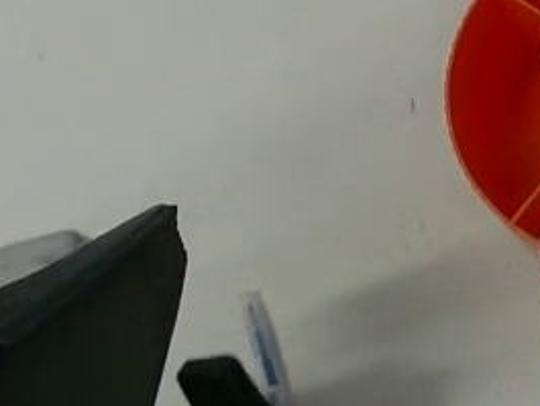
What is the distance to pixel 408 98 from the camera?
16.72 inches

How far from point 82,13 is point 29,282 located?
483 millimetres

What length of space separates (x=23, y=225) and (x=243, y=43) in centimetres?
17.9

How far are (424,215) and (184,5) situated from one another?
0.23m

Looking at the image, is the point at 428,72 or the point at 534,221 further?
the point at 428,72

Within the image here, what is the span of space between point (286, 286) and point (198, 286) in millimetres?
54

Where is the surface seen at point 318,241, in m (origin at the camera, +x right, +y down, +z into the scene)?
(0.027, 0.020, 0.426)

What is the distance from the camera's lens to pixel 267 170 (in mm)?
455

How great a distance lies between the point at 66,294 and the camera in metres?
0.11

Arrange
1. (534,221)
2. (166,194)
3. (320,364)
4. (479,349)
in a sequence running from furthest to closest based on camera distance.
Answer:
(166,194) > (320,364) > (479,349) > (534,221)

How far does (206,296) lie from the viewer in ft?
1.48

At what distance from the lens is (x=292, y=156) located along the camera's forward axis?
450mm

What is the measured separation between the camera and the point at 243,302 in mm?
436

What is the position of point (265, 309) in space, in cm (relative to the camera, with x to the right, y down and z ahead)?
(-0.1, 5.5, 43.0)

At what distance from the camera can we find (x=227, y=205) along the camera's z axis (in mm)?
461

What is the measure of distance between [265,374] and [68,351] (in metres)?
0.32

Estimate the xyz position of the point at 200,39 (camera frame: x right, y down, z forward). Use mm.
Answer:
(-43, -103, 507)

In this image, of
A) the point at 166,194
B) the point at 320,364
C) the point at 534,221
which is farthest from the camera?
the point at 166,194

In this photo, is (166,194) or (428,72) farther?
(166,194)

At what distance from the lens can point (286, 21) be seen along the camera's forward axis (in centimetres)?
48.0

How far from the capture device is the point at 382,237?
0.41 m

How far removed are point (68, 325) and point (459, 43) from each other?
24.7 cm
